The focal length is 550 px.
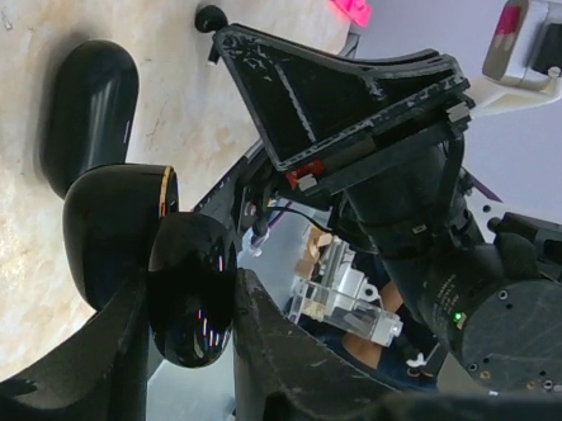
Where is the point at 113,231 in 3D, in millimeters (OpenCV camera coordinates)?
(-43, 5, 135)

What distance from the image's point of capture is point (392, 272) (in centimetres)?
33.2

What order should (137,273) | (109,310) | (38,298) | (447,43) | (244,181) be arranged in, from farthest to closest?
(447,43)
(244,181)
(38,298)
(137,273)
(109,310)

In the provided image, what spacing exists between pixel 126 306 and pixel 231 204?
1.198 feet

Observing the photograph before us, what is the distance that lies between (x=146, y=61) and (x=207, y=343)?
0.175 meters

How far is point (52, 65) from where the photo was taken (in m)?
0.197

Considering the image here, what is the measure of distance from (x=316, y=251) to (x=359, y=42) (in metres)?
0.387

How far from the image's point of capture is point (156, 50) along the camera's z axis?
268 millimetres

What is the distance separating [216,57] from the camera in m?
0.325

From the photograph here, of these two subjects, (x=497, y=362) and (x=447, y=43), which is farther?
(x=447, y=43)

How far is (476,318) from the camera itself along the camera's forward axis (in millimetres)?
255

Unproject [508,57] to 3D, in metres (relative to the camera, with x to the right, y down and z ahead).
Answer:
(0.110, -0.076, 0.290)

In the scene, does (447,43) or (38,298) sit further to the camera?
(447,43)

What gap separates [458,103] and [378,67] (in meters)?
0.042

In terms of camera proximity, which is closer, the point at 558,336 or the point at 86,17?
the point at 86,17

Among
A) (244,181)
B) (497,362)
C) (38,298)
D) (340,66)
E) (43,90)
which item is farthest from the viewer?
(244,181)

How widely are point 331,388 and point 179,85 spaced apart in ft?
0.844

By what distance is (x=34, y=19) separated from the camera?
0.589 feet

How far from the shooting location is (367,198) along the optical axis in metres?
0.311

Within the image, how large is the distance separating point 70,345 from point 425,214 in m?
0.247

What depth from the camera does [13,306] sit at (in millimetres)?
224

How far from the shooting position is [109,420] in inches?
2.59

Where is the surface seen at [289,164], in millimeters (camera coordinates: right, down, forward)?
(4, -24, 292)
